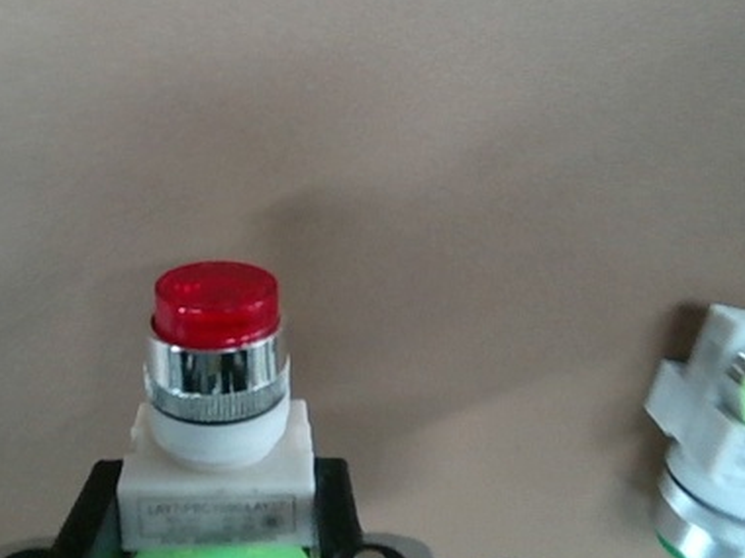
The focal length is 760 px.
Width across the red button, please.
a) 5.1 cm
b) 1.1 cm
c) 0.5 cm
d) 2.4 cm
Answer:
d) 2.4 cm
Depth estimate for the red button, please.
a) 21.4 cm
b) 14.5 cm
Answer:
b) 14.5 cm
